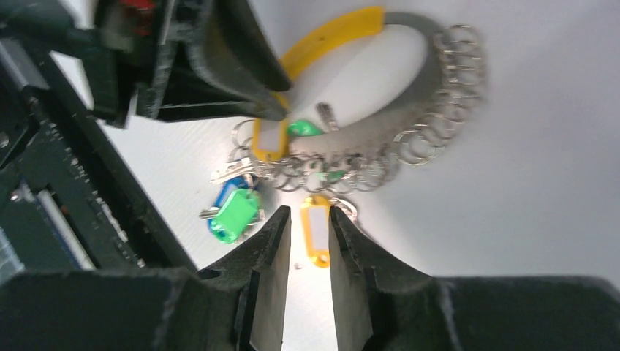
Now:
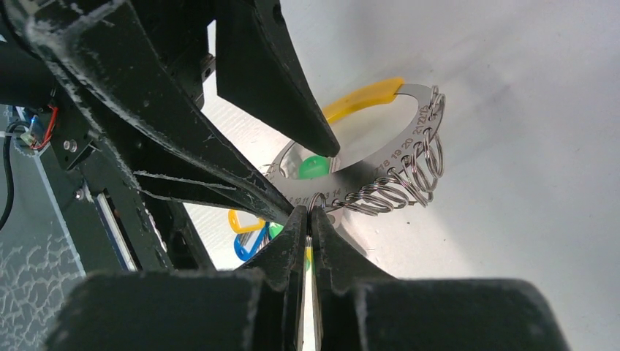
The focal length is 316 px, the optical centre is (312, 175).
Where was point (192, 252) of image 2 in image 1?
[157, 240]
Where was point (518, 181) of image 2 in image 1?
[494, 100]
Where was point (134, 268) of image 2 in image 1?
[90, 268]
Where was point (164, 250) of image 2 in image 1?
[124, 240]
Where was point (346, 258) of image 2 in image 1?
on the gripper
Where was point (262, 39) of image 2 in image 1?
out of view
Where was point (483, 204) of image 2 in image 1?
[463, 129]
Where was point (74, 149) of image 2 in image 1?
[4, 144]
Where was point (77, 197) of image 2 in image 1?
[14, 198]
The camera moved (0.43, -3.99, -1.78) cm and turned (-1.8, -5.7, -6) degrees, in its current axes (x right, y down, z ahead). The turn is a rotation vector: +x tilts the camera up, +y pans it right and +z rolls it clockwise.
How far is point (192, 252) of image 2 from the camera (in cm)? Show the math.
Match in image 1: (157, 240)
Lens distortion: small
With the camera's turn undone = (157, 240) rotated by (1.8, 5.7, 6) degrees = (190, 213)
Shift in y = 213 − 252 = -39 px
Pixels from centre = 213 − 175 = 38 px
Depth = (focal length × move down − pixels from centre × move ahead) ÷ shift = (316 × (-3.99) − 38 × (-1.78)) ÷ (-39) = (-1260.84 − (-67.64)) ÷ (-39) = -1193.2 ÷ (-39) = 30.6 cm
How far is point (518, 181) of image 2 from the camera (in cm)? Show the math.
Match in image 1: (494, 100)
Lens distortion: small
With the camera's turn undone = (494, 100) rotated by (1.8, 5.7, 6) degrees = (548, 107)
Shift in y = 107 − 181 = -74 px
Pixels from centre = 107 − 175 = -68 px
Depth = (focal length × move down − pixels from centre × move ahead) ÷ shift = (316 × (-3.99) − (-68) × (-1.78)) ÷ (-74) = (-1260.84 − 121.04) ÷ (-74) = -1381.88 ÷ (-74) = 18.7 cm
